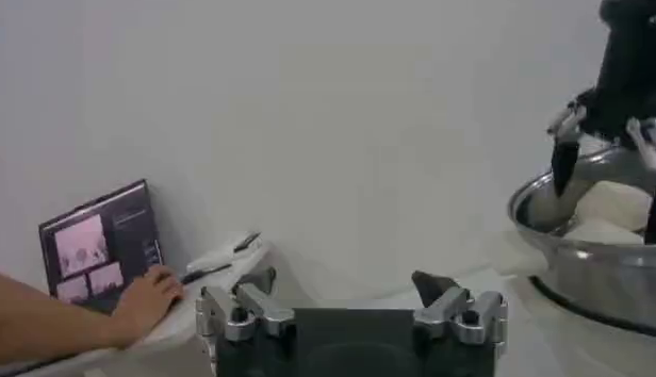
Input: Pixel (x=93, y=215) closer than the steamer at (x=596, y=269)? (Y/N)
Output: N
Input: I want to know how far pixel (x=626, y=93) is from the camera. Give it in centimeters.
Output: 27.2 cm or so.
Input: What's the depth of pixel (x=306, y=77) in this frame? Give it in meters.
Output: It's about 0.714 m away.
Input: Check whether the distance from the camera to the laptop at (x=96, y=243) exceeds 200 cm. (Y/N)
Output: N
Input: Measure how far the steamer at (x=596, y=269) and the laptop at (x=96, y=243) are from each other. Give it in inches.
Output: 37.4 in
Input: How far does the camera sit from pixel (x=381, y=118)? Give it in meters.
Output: Around 0.703 m.
